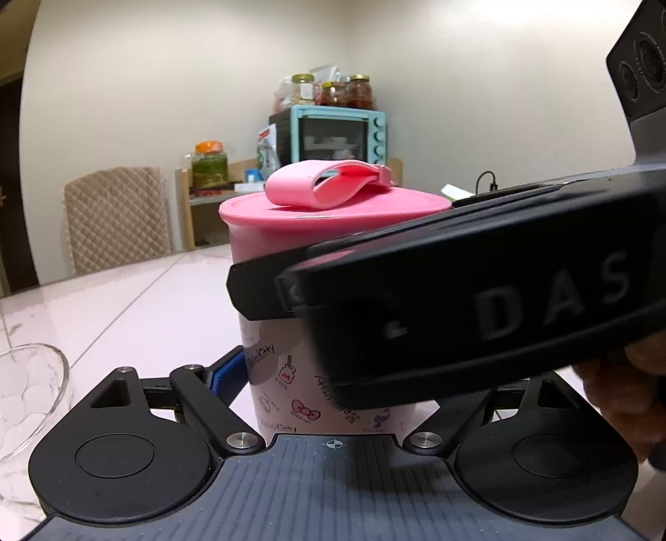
| viewer distance to the point at x=116, y=184 | 88.6cm. |
| sensor-to-point at x=469, y=46 distance | 78.4cm. |
| measured distance the point at x=195, y=103 to the point at x=388, y=113 | 81.6cm. |
| additional distance the point at x=557, y=170 beyond the point at x=167, y=321 | 39.3cm. |
